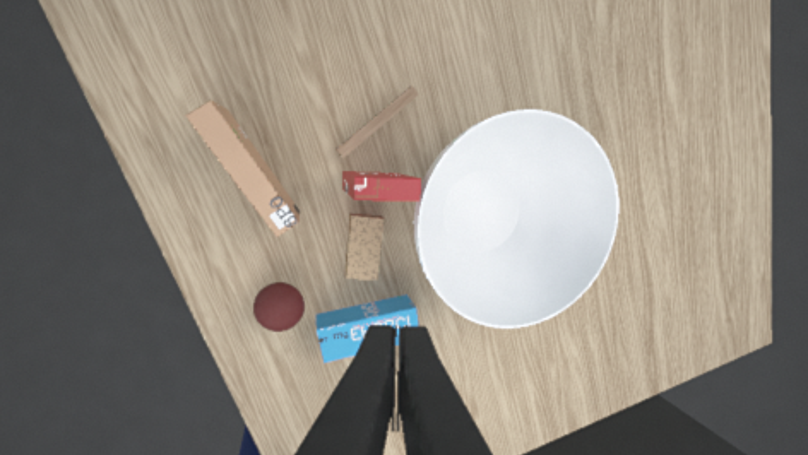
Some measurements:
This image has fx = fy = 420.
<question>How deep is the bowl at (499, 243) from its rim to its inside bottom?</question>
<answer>8 cm</answer>
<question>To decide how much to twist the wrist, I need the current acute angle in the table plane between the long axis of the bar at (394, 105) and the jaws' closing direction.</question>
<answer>40 deg</answer>
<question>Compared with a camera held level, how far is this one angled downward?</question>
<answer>74 deg</answer>
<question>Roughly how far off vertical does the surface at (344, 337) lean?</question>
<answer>90 deg</answer>
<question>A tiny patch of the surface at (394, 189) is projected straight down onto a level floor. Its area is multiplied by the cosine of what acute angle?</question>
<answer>0 deg</answer>
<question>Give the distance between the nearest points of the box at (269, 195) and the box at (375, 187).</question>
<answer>4 cm</answer>
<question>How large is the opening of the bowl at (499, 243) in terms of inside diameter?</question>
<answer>16 cm</answer>
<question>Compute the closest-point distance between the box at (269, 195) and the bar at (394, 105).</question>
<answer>5 cm</answer>
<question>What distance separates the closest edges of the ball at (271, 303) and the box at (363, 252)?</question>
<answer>4 cm</answer>
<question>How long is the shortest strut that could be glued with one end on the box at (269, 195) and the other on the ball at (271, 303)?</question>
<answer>5 cm</answer>
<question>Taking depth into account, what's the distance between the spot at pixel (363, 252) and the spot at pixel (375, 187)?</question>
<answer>9 cm</answer>
